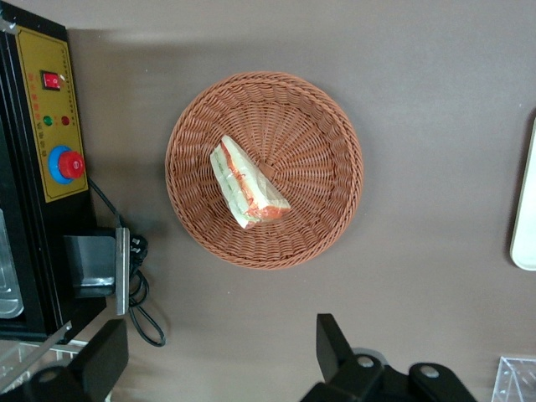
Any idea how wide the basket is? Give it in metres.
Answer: 0.292 meters
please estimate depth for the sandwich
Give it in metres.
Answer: 0.436 meters
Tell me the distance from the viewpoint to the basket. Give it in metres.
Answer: 0.497 meters
